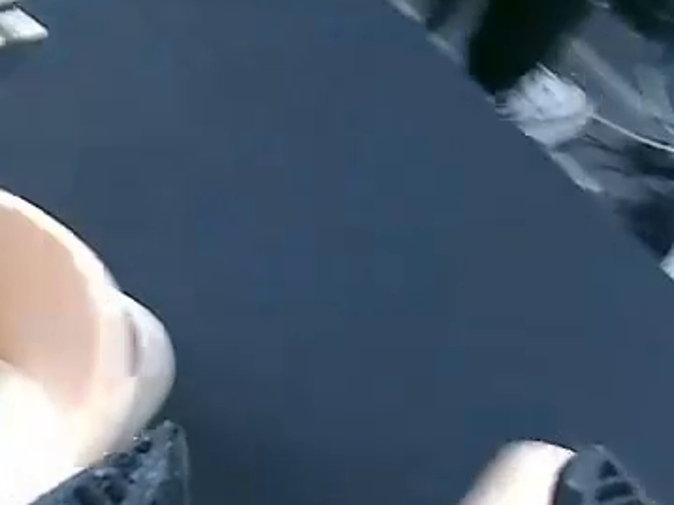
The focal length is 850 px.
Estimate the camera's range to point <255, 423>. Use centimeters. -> 34.8 cm
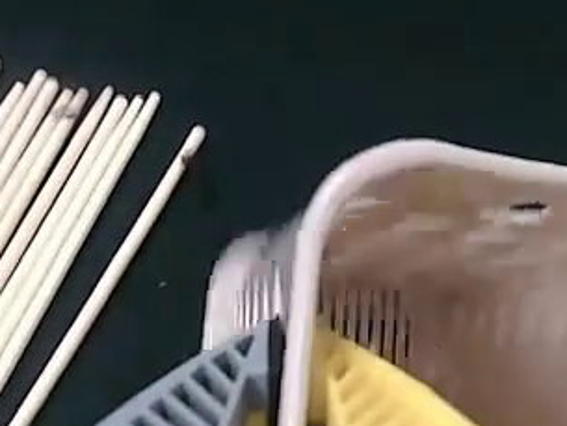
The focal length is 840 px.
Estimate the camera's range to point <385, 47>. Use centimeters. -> 38.1 cm
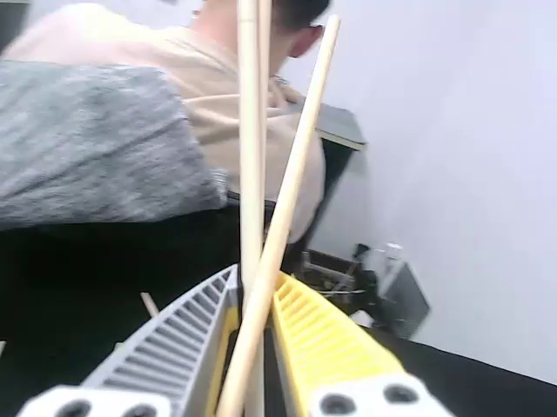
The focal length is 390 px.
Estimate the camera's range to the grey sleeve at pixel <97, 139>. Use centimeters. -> 34.8 cm
